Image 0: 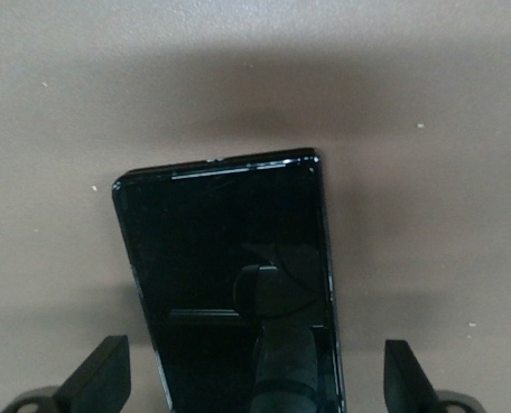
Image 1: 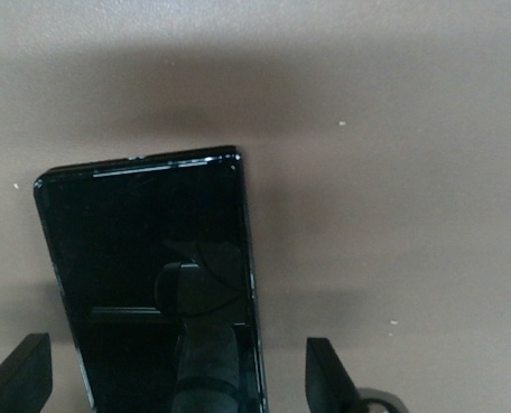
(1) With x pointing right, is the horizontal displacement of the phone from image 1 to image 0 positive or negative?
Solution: positive
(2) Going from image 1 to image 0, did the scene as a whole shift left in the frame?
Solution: no
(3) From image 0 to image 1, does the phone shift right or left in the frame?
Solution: left
